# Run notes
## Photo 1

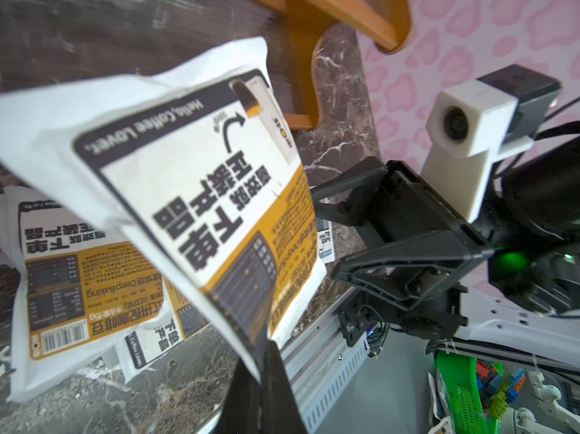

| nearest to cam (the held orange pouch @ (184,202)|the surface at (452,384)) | held orange pouch @ (184,202) |
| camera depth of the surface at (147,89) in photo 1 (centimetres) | 6.9 |
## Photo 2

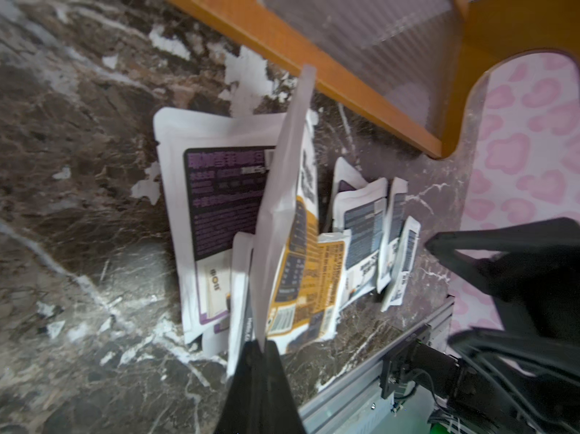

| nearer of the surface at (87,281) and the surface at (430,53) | surface at (87,281) |
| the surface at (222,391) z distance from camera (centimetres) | 17.9 |
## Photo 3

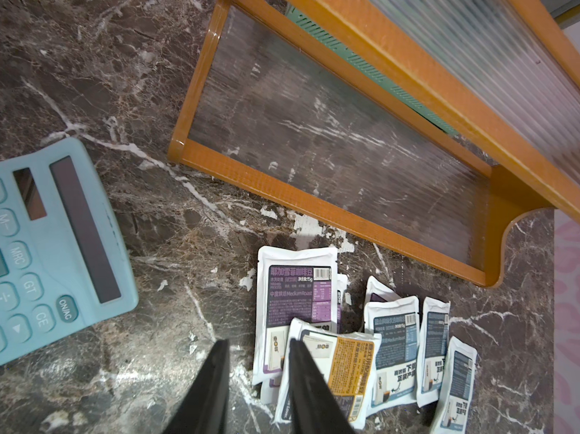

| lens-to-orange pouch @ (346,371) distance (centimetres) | 25.7 |
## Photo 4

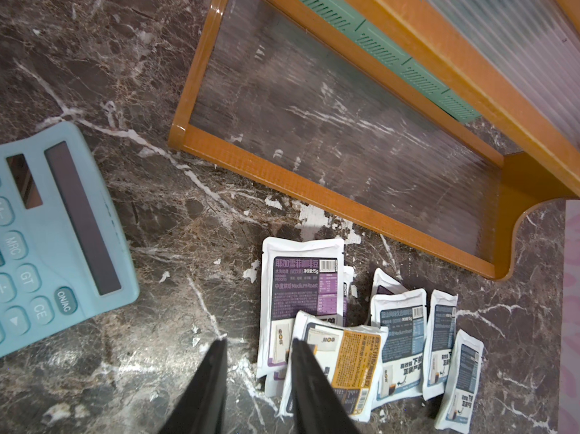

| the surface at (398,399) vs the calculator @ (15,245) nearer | calculator @ (15,245) |
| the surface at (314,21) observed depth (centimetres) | 27.1 |
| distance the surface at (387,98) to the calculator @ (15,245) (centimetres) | 40.2 |
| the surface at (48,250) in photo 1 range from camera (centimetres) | 13.5 |
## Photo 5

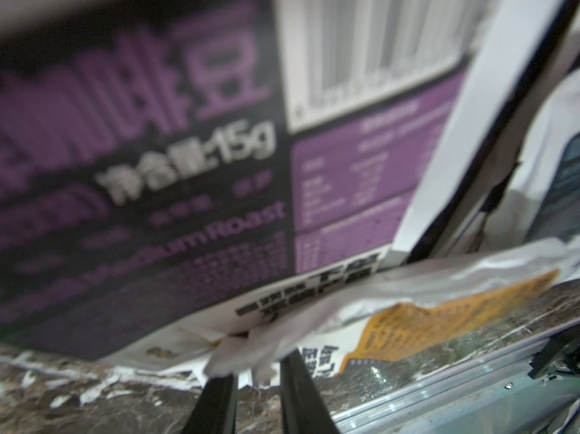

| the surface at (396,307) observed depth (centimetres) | 8.8 |
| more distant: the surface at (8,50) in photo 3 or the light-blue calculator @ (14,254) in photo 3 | surface at (8,50) in photo 3 |
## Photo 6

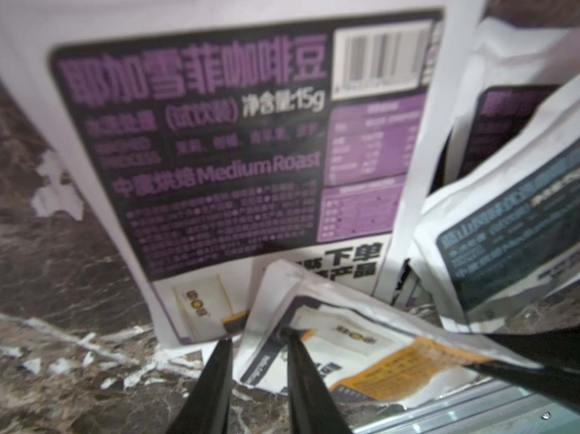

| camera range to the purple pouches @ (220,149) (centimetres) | 6.0 |
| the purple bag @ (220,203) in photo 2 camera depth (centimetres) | 13.8 |
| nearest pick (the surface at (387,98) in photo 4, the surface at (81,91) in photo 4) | surface at (81,91) in photo 4 |
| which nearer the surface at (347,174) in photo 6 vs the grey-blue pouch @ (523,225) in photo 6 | surface at (347,174) in photo 6 |
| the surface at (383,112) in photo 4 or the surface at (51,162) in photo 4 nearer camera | surface at (51,162) in photo 4 |
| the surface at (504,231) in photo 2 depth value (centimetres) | 16.9 |
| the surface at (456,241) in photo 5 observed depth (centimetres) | 9.2 |
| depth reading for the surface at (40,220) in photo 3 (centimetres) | 14.4 |
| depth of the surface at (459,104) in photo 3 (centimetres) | 15.1 |
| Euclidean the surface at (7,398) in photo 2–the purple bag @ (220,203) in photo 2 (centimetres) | 12.6 |
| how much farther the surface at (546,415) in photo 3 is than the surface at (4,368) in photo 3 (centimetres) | 38.3 |
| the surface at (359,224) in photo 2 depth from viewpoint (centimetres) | 23.6 |
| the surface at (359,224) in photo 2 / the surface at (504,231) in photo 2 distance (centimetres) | 9.6 |
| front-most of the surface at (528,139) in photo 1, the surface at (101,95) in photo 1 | surface at (101,95) in photo 1 |
